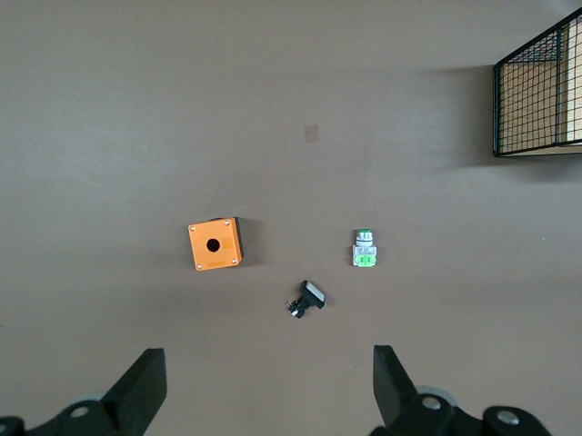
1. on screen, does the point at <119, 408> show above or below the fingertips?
below
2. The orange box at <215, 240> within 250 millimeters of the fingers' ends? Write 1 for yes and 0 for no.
0
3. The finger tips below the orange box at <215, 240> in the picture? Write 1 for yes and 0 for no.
1
